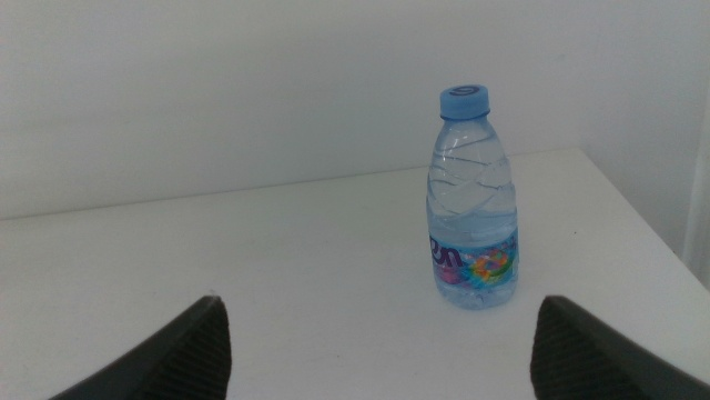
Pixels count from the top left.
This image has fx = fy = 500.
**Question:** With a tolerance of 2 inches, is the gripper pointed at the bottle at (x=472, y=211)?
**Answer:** Nope

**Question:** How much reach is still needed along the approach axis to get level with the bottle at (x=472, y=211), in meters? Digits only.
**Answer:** 0.210

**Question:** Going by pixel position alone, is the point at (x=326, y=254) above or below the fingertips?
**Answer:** Above

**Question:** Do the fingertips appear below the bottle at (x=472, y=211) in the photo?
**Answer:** Yep

